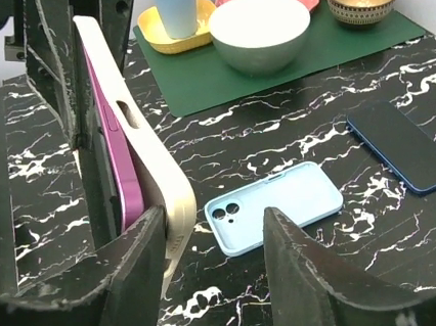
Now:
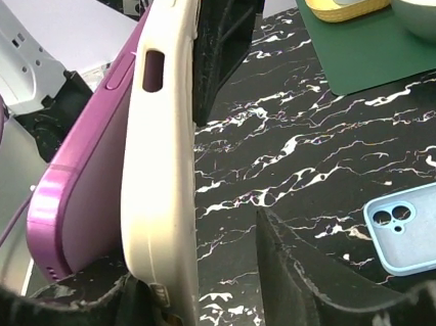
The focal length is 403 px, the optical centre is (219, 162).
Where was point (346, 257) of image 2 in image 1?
[194, 248]
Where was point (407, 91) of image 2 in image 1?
[230, 112]
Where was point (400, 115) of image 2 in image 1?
[226, 132]
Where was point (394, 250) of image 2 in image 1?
[229, 238]
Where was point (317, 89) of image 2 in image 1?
[159, 112]
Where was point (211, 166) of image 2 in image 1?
[68, 186]
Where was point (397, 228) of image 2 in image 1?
[230, 220]
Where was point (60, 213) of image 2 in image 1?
moved
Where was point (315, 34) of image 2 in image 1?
[153, 63]
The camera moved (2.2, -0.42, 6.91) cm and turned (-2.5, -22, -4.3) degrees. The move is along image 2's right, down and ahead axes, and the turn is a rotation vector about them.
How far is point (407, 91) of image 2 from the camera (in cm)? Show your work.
Match in image 1: (230, 112)
Lens distortion: small
Corrected for the turn = (230, 112) rotated by (2.5, 22, 4.3) degrees = (400, 96)
Shift in x = 400 - 407 = -7 px, too small to triangulate
Estimated depth ~ 46.7 cm
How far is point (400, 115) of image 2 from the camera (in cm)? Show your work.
Match in image 1: (226, 132)
Lens distortion: small
Corrected for the turn = (226, 132) rotated by (2.5, 22, 4.3) degrees = (394, 118)
Shift in x = 394 - 400 = -6 px, too small to triangulate
Estimated depth ~ 44.8 cm
